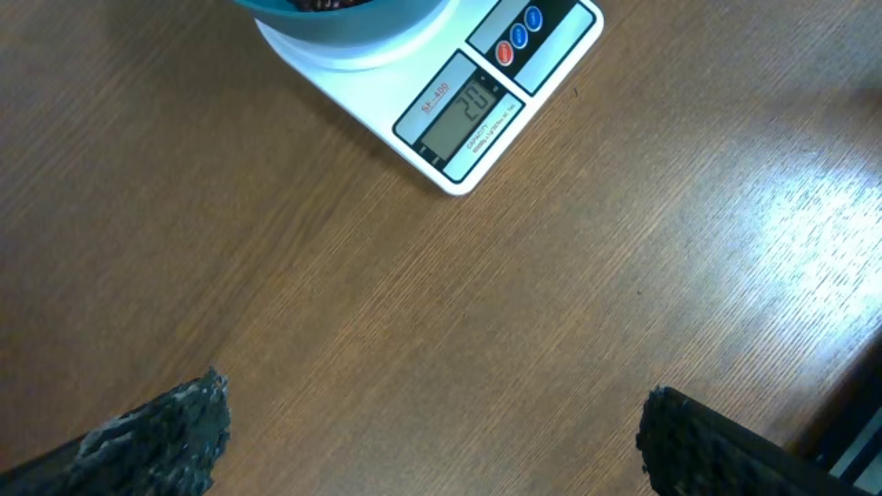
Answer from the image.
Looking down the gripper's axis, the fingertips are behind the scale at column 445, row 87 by 9.0 inches.
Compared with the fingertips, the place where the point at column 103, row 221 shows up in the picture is higher.
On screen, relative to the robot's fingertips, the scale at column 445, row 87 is higher.
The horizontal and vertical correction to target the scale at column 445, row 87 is 0.1 inches right and 1.5 inches up.
